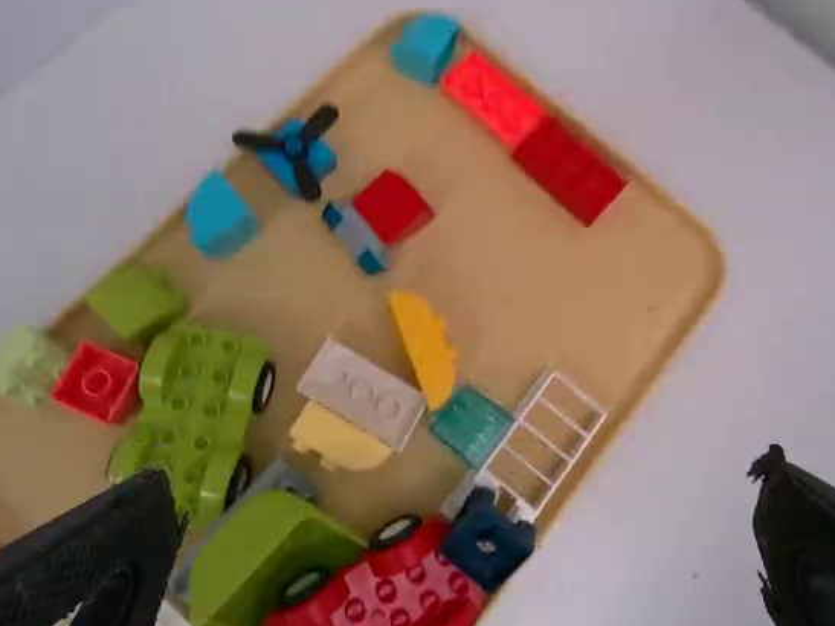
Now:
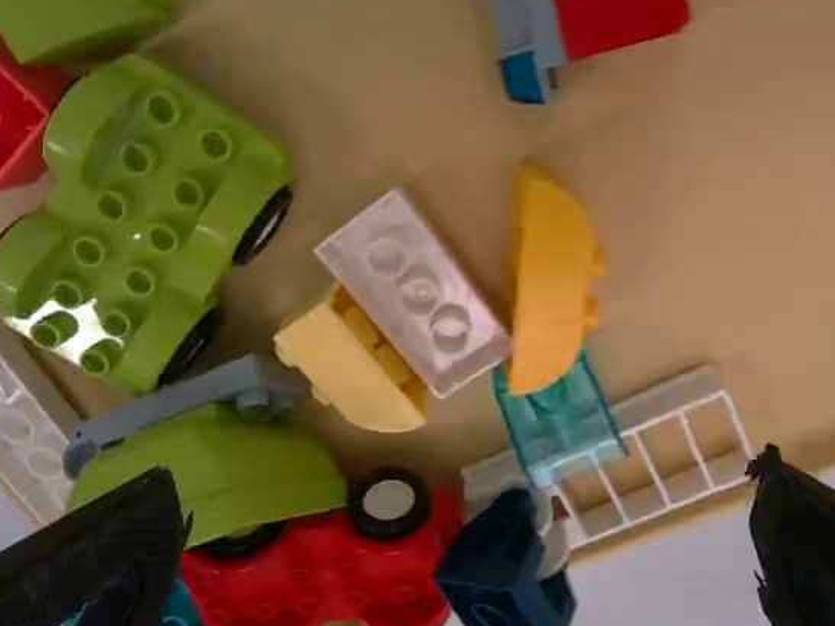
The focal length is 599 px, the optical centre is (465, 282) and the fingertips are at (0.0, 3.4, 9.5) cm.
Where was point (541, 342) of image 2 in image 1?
[431, 373]
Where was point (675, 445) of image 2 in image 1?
[553, 421]
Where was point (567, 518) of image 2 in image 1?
[515, 500]
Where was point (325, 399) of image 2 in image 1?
[333, 464]
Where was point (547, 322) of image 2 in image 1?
[429, 361]
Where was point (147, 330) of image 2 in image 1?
[211, 470]
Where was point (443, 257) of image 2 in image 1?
[368, 364]
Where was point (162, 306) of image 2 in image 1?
[217, 452]
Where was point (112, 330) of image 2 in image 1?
[189, 482]
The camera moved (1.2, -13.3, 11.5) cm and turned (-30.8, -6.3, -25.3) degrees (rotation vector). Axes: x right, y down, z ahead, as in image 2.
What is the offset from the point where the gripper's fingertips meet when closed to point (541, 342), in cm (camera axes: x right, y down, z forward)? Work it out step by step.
Same point in image 1: (431, 373)
Lens distortion: small
Without the rotation = (431, 373) rotated by (30.8, 6.3, 25.3) degrees = (533, 39)
Parallax in y = 39 - 342 = -303 px
Pixels from centre = 39 - 282 = -243 px
Depth = (focal length * move down - pixels from centre * move ahead) / parallax = (599 * (-13.3) - (-243) * 11.5) / (-303) = (-7966.7 - (-2794.5)) / (-303) = -5172.2 / (-303) = 17.1 cm
Right of the camera = (x - centre x) * depth / focal length = (541 - 465) * 17.1 / 599 = 2.2 cm
Down from the camera = (y - centre y) * depth / focal length = (342 - 282) * 17.1 / 599 = 1.7 cm
Offset = (right, down, depth) - fingertips = (2.2, 1.7, 17.1) - (0.0, 3.4, 9.5) = (2.2, -1.7, 7.6) cm
Between the fingers? no
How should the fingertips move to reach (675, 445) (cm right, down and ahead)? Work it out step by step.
Same point in image 1: (553, 421)
Lens distortion: small
Without the rotation = (553, 421) rotated by (30.8, 6.3, 25.3) degrees = (624, 142)
Parallax in y = 142 - 445 = -303 px
Pixels from centre = 142 - 282 = -140 px
Depth = (focal length * move down - pixels from centre * move ahead) / parallax = (599 * (-13.3) - (-140) * 11.5) / (-303) = (-7966.7 - (-1610)) / (-303) = -6356.7 / (-303) = 21.0 cm
Right of the camera = (x - centre x) * depth / focal length = (675 - 465) * 21.0 / 599 = 7.4 cm
Down from the camera = (y - centre y) * depth / focal length = (445 - 282) * 21.0 / 599 = 5.7 cm
Offset = (right, down, depth) - fingertips = (7.4, 5.7, 21.0) - (0.0, 3.4, 9.5) = (7.4, 2.3, 11.5) cm
Between the fingers? no
